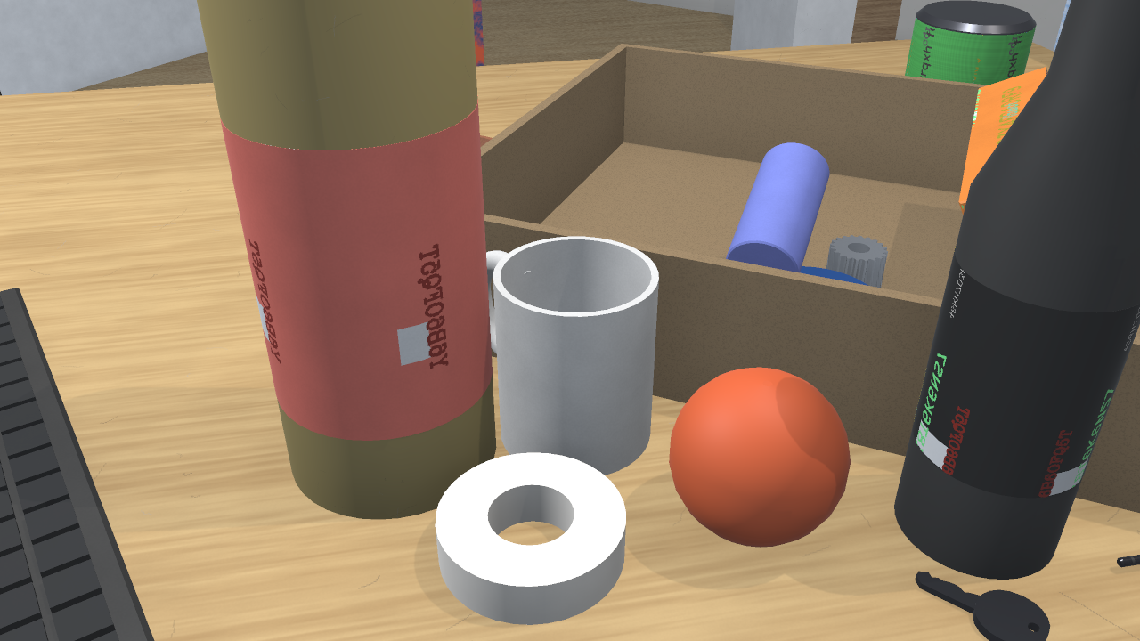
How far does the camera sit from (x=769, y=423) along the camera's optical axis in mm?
328

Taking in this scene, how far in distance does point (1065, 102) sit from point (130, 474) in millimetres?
374

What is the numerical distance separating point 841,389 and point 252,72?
0.264 meters

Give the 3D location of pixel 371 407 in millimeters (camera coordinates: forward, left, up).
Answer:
(347, 73, -32)

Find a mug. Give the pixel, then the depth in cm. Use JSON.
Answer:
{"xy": [574, 357], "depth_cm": 36.4}

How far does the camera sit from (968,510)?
13.32 inches

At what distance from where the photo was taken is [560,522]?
370mm

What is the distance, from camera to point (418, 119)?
11.82 inches

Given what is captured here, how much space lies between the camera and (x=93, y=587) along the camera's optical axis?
324 mm

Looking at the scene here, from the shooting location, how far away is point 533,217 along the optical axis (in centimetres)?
58.4

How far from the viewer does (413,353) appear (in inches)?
13.40

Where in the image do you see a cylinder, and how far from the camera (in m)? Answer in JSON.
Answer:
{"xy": [781, 208], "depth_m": 0.471}

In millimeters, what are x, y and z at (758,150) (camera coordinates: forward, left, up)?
(677, -134, 122)

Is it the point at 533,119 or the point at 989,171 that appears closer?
the point at 989,171

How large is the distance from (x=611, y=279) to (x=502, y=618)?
15.3 centimetres

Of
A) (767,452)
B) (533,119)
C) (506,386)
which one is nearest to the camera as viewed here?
(767,452)

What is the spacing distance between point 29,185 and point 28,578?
0.418m

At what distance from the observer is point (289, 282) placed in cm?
32.5

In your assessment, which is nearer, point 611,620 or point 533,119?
point 611,620
